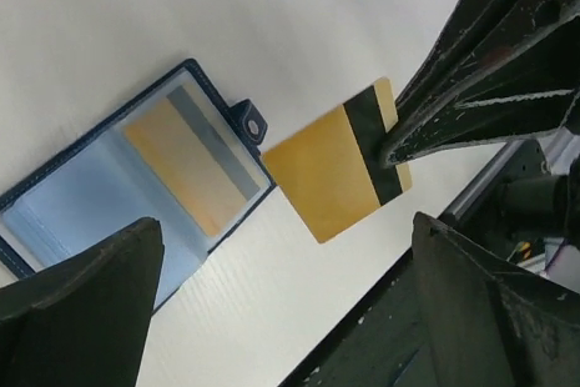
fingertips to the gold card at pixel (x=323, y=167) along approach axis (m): 0.04
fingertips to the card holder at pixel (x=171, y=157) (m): 0.16
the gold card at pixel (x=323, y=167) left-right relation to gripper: right
